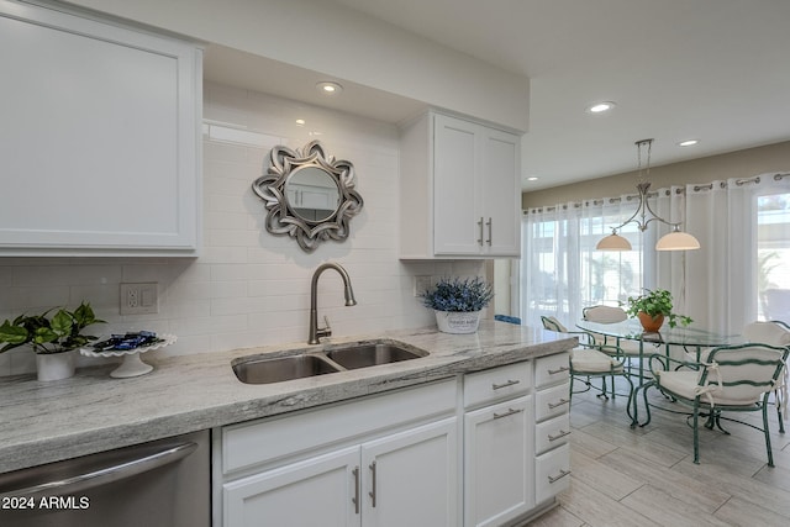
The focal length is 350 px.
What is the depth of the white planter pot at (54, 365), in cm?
121.7
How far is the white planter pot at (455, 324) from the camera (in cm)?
202.3
